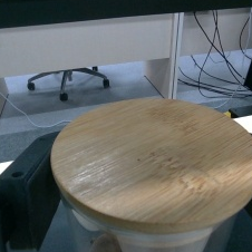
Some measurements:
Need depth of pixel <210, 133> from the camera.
around 7 cm

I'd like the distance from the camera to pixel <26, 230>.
around 7 cm

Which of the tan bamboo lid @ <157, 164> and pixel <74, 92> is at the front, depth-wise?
the tan bamboo lid @ <157, 164>

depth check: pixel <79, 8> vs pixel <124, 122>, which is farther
pixel <79, 8>

